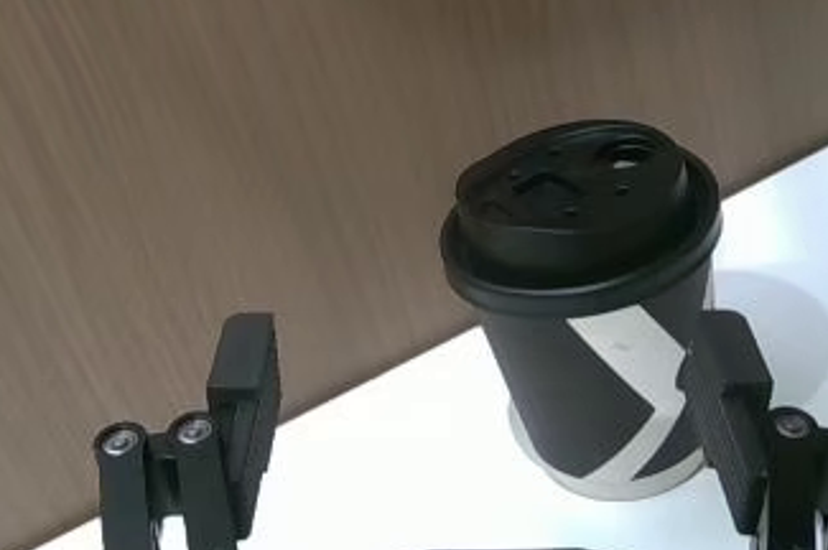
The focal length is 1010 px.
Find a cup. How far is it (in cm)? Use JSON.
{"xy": [579, 238], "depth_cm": 28.3}
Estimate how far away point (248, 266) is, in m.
0.39
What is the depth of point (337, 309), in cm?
41.1
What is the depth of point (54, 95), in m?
0.34
